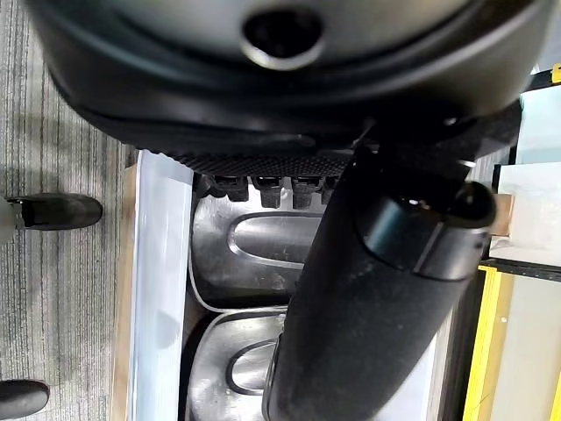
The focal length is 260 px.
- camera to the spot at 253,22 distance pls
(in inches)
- 1.6 in
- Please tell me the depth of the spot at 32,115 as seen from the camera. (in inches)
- 18.4 in
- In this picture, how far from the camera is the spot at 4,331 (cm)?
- 48.4 cm
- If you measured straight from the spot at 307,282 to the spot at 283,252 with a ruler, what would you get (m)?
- 0.207 m
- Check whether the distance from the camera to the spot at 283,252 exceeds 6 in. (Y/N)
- Y
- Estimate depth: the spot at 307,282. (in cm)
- 7.5 cm
